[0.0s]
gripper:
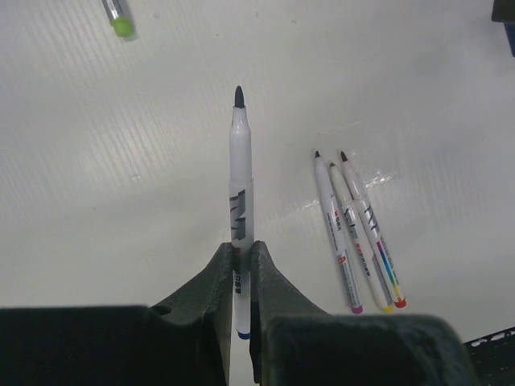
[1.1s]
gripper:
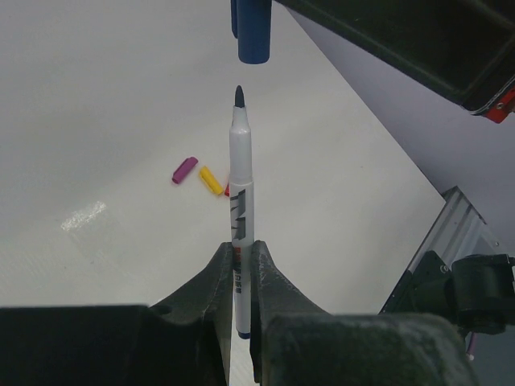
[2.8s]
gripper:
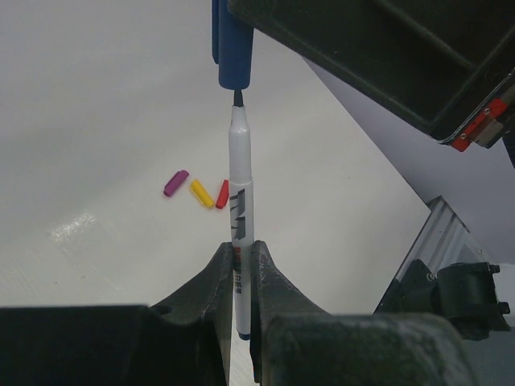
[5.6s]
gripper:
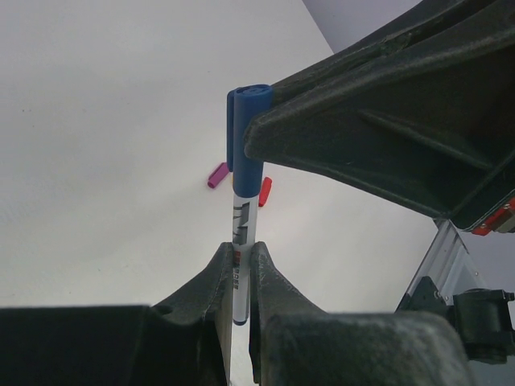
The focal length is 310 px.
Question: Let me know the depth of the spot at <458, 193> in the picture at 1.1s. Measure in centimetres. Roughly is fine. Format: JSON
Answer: {"estimate_cm": 65}

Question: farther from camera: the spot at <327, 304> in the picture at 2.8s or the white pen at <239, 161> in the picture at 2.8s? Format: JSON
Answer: {"estimate": "spot at <327, 304> in the picture at 2.8s"}

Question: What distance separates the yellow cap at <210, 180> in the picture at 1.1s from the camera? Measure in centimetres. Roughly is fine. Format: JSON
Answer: {"estimate_cm": 40}

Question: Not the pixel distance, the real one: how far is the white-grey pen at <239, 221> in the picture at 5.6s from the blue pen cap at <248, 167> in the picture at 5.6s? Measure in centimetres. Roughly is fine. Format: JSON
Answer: {"estimate_cm": 3}

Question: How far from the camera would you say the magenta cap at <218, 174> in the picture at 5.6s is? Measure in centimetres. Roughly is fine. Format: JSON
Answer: {"estimate_cm": 38}

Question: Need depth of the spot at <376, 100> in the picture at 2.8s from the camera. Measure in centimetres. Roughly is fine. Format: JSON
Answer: {"estimate_cm": 11}

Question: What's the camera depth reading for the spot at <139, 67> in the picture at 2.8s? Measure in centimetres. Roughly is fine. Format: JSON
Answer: {"estimate_cm": 45}

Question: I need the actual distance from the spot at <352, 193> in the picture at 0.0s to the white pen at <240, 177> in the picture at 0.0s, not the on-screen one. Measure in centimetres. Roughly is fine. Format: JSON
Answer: {"estimate_cm": 12}

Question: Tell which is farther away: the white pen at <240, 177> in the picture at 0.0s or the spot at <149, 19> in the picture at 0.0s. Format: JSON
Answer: {"estimate": "spot at <149, 19> in the picture at 0.0s"}

